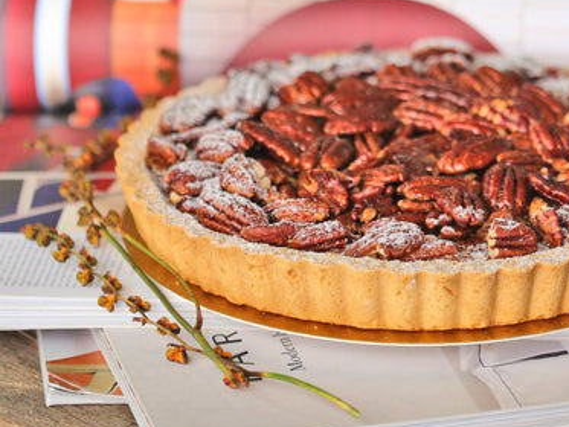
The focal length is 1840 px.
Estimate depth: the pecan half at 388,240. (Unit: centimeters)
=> 71.2 cm
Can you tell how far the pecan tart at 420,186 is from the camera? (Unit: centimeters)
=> 75.1 cm
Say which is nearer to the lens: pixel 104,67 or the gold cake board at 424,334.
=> The gold cake board at 424,334
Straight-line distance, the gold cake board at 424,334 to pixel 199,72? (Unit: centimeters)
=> 30.0 cm
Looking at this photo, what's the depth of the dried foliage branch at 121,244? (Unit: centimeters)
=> 77.4 cm
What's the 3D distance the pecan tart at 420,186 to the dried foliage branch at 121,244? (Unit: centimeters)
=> 13.0 cm
